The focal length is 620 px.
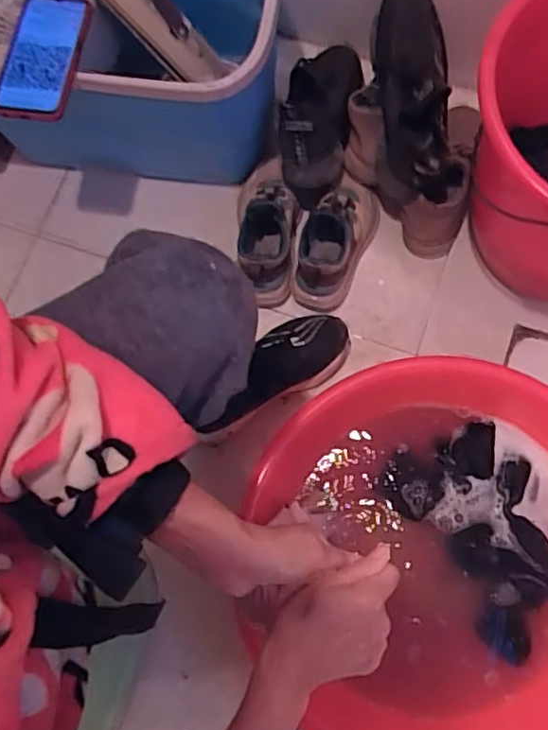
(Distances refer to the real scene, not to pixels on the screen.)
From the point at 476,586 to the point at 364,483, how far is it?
0.198m

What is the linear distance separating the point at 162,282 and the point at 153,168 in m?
0.652

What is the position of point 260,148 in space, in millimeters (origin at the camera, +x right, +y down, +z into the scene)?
(-12, -346, 1030)

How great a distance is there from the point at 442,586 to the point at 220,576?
0.433 m

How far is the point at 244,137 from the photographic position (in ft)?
3.171

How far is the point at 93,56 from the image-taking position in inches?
36.23

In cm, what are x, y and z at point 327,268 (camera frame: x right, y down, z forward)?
(8.3, -13.5, 88.0)

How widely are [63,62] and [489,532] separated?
771 mm

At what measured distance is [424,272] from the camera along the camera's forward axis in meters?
0.959

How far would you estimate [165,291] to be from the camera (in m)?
0.426

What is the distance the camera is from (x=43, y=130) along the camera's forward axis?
0.986 metres

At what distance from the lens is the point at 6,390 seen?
0.389 metres

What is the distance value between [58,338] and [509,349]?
27.31 inches

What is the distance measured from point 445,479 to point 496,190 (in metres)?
0.369

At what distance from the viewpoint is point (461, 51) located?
102.4 cm

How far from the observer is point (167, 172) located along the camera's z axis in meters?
1.018

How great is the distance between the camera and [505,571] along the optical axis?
29.90 inches

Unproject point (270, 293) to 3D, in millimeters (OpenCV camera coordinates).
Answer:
(2, -104, 940)
